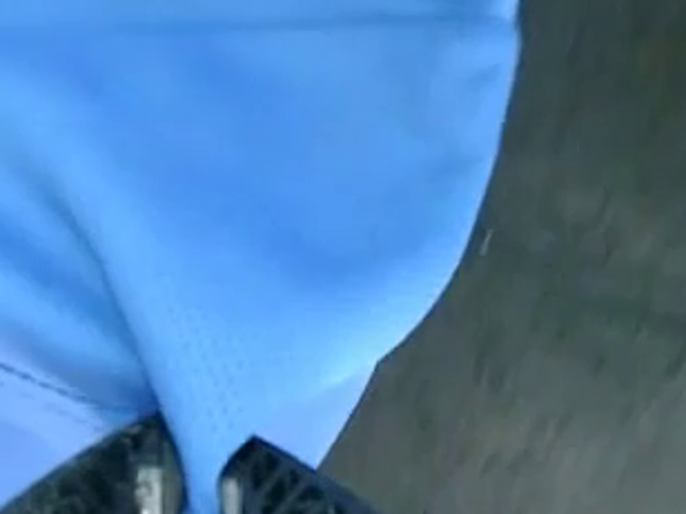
Operator: In three-dimensional space, how far apart are the point at (611, 428) and the point at (185, 486)? Use a full sentence.
Robot: The 3D distance between the point at (611, 428) and the point at (185, 486) comes to 13.6 centimetres.
Operator: Is the point at (185, 486) further back in the scene than the point at (573, 61)? Write 1 for yes and 0 for no.
Robot: 0
Operator: Where along the depth axis is the point at (611, 428), counting from the camera? Tell me briefly.
Robot: The scene depth at the point at (611, 428) is 23.6 centimetres.
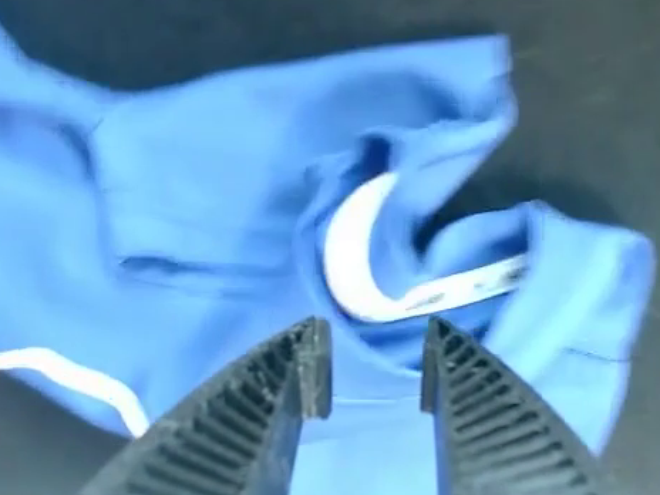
Operator: In three-dimensional space, how far apart are the point at (215, 428) and the point at (197, 487)? Use a full sentence.
Robot: The 3D distance between the point at (215, 428) and the point at (197, 487) comes to 1.1 centimetres.
Operator: Is the point at (258, 362) further back in the scene than the point at (602, 315)? Write 1 for yes and 0 for no.
Robot: 0
Operator: Where along the depth axis is the point at (215, 428), counting from the camera? Tell me briefly.
Robot: The scene depth at the point at (215, 428) is 9.9 centimetres.
